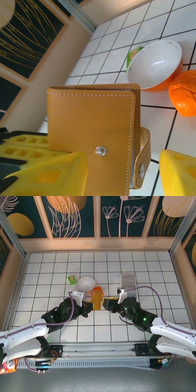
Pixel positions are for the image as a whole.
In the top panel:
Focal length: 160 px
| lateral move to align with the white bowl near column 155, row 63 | right: 7.7 cm |
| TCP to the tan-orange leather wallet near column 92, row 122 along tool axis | 3.9 cm |
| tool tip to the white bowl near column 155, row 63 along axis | 27.8 cm |
